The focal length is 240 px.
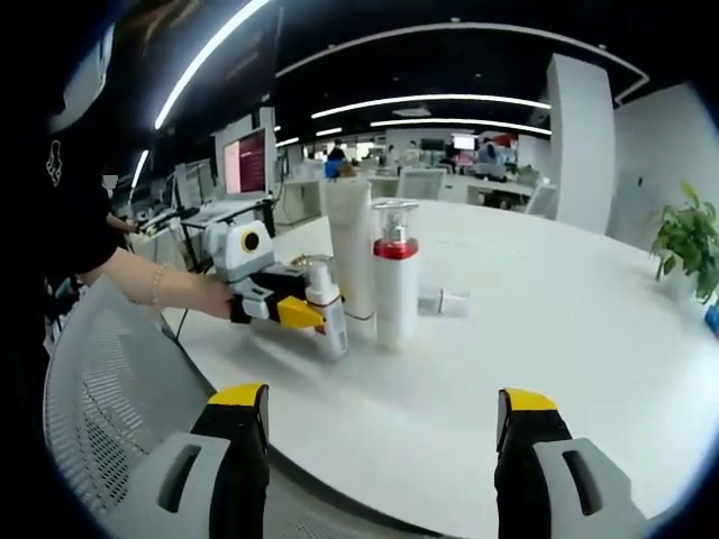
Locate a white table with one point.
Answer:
[585, 326]

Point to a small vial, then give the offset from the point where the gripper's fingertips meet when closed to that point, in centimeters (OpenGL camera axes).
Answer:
(444, 301), offset (8.8, 2.6, -19.8)

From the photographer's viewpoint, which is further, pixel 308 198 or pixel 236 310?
pixel 308 198

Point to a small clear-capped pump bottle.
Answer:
(325, 305)

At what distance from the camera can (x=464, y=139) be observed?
4332mm

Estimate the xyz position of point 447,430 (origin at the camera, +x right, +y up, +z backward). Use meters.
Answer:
(0.066, -0.136, -0.177)

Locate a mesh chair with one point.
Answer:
(101, 393)

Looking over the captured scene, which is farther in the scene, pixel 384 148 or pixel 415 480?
pixel 384 148

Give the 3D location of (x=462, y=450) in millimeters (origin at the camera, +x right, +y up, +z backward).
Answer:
(76, -147, -156)

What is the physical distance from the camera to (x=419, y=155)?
5.208 m

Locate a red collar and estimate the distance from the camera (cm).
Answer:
[396,248], 21.6 cm

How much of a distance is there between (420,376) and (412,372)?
0.011 m

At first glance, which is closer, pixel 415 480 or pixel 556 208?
pixel 415 480

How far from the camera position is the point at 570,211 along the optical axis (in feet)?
6.375

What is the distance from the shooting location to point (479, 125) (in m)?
4.622

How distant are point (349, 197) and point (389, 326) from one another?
0.464ft

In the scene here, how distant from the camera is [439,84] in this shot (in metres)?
3.277

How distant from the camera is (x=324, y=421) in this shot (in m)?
0.193

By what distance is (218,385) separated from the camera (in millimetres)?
220

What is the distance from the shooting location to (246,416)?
71 mm

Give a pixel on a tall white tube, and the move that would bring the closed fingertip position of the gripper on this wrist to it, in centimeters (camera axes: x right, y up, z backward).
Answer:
(349, 250), offset (-3.7, 8.7, -11.8)

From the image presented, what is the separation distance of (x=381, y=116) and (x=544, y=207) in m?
5.113

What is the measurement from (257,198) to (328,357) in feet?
2.081
